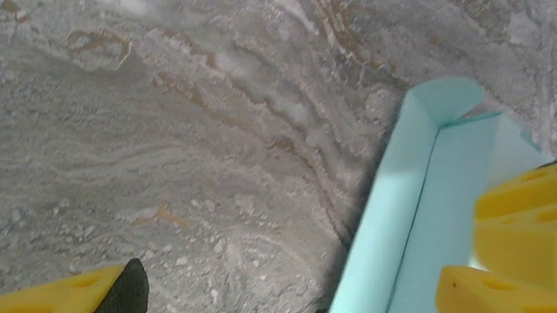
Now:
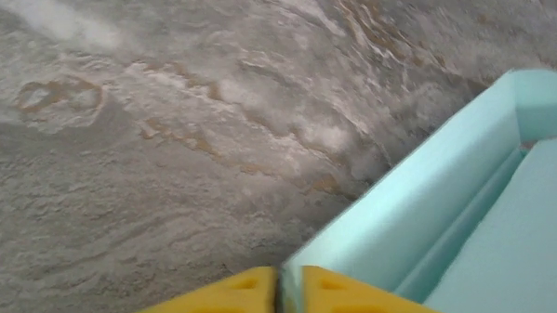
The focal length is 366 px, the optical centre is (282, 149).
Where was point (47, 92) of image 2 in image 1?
[89, 39]
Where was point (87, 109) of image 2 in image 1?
[116, 57]
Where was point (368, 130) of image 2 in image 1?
[325, 111]
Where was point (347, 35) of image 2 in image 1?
[320, 35]
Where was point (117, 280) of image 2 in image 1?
[123, 183]
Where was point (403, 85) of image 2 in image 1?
[358, 82]
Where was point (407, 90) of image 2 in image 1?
[361, 86]
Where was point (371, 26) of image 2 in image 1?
[341, 31]
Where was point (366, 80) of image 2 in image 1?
[330, 72]
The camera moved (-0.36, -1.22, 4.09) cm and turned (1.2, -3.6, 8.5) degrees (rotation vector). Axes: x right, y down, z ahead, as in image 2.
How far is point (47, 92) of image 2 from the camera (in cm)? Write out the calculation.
In image 1: (89, 39)
Lens distortion: small
Corrected for the turn = (89, 39) rotated by (-1.2, 3.6, -8.5) degrees = (105, 77)
Parallax in x = 105 - 47 = 58 px
Pixels from centre = 105 - 282 = -177 px
Depth = (focal length · move right - pixels from centre · move ahead) / parallax = (366 · (-0.36) - (-177) · 4.09) / 58 = (-131.76 - (-723.93)) / 58 = 592.17 / 58 = 10.2 cm
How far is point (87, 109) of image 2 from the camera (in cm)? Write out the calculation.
In image 1: (116, 57)
Lens distortion: small
Corrected for the turn = (116, 57) rotated by (-1.2, 3.6, -8.5) degrees = (133, 90)
Parallax in x = 133 - 87 = 46 px
Pixels from centre = 133 - 282 = -149 px
Depth = (focal length · move right - pixels from centre · move ahead) / parallax = (366 · (-0.36) - (-149) · 4.09) / 46 = (-131.76 - (-609.41)) / 46 = 477.65 / 46 = 10.4 cm
